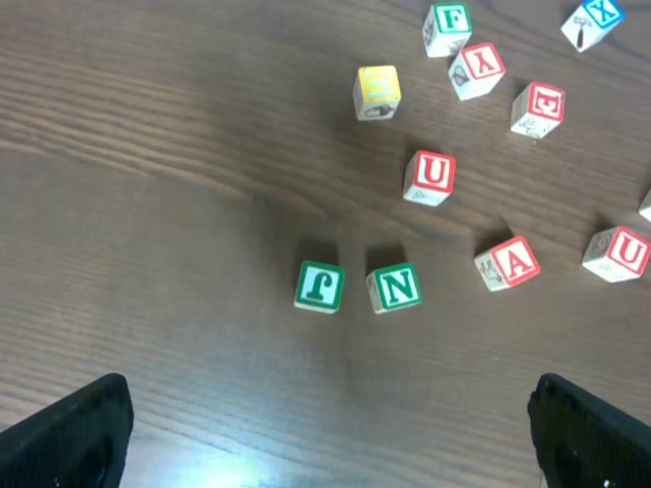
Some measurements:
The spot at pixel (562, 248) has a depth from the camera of 36.0 cm.
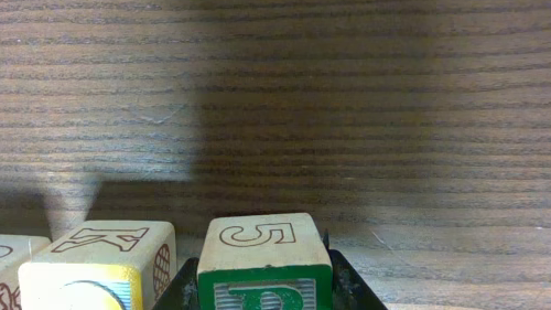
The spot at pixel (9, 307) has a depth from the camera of 8.9 cm.
